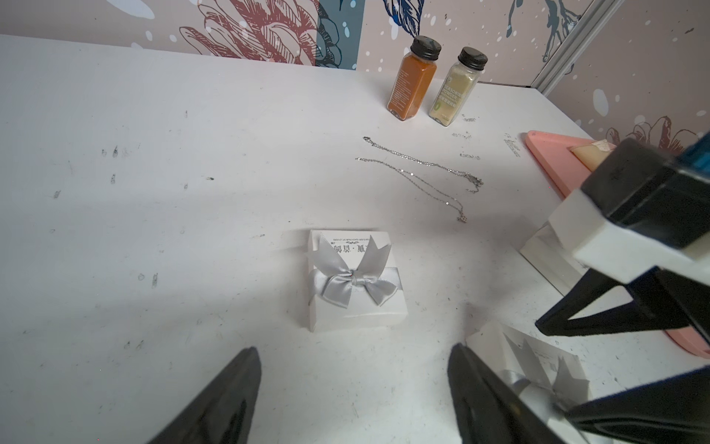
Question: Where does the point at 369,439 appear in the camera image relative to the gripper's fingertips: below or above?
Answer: Below.

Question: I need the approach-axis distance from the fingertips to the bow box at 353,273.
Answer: Approx. 3.8 in.

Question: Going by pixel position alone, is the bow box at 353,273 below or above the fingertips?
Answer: Above.

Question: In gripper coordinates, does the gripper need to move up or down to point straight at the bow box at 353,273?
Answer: Down.

